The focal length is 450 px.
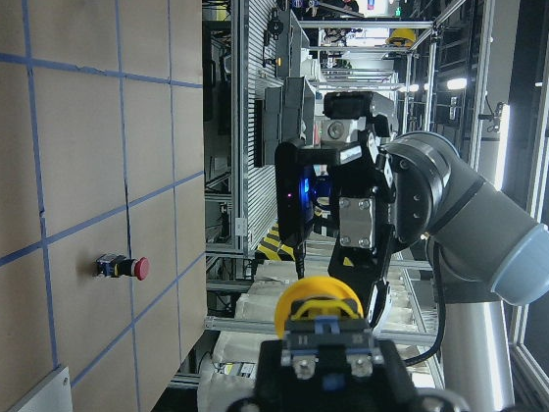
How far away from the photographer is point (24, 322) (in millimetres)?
607

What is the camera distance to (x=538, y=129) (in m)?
1.258

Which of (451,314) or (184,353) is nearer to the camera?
(451,314)

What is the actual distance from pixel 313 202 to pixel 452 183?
0.475 ft

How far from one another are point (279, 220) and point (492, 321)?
28.7 centimetres

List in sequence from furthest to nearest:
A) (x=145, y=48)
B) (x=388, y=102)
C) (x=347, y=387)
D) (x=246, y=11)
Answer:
(x=246, y=11) → (x=145, y=48) → (x=388, y=102) → (x=347, y=387)

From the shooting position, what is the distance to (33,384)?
0.632 metres

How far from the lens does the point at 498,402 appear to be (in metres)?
0.475

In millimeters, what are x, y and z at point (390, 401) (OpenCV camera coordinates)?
(29, 49, 112)

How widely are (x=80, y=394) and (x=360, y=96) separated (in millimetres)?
721

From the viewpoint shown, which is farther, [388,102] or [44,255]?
[44,255]

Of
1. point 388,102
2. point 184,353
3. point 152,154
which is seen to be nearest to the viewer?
point 388,102

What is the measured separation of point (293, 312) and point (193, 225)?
3.659 feet

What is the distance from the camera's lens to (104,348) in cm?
81.6

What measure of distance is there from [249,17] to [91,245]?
4.394 feet

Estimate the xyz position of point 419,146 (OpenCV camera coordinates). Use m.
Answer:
(0.117, -0.048, 0.364)

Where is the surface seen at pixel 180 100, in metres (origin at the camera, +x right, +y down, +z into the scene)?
(-0.226, -0.256, 1.110)

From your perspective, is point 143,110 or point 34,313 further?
point 143,110

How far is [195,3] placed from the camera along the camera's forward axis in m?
1.174

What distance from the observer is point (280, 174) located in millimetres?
344

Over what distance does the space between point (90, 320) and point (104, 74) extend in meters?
0.409

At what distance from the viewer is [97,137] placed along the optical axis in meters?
0.755

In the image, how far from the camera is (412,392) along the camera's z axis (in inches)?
4.59
